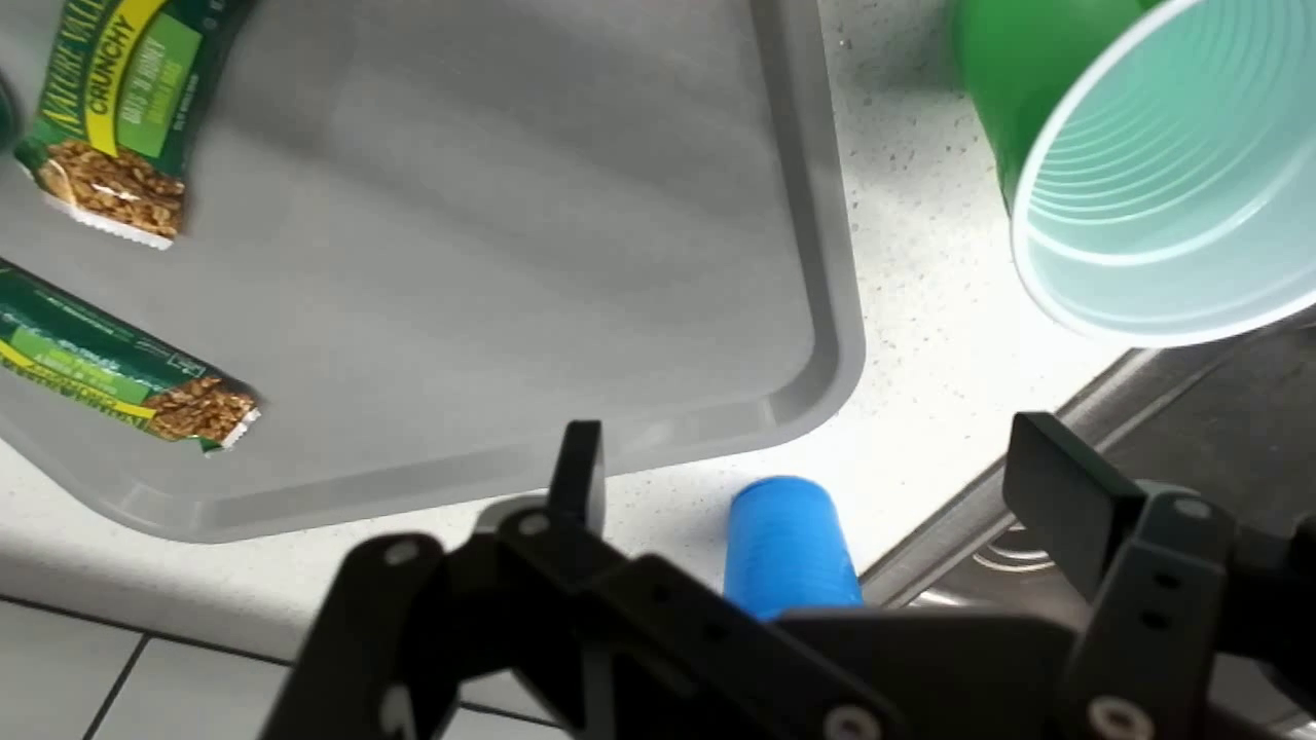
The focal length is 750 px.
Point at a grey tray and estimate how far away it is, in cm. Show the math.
Pixel: (514, 243)
Opposite edges: (76, 293), (841, 187)
Span in the image = √((841 − 76)² + (293 − 187)²) = 772 px
Real span ≈ 32.9 cm
Distance from the camera = focal length × real span / span in the image = 750 × 32.9 / 772 = 32.0 cm
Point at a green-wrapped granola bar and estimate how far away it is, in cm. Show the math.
Pixel: (70, 347)
Opposite edges: (94, 407), (134, 328)
Span in the image = √((134 − 94)² + (407 − 328)²) = 89 px
Real span ≈ 3.9 cm
Distance from the camera = focal length × real span / span in the image = 750 × 3.9 / 89 = 32.9 cm
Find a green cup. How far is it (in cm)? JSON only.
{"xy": [1144, 99], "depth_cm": 22.8}
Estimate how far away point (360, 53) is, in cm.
25.9
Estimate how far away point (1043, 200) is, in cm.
22.0
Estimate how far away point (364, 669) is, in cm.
8.4
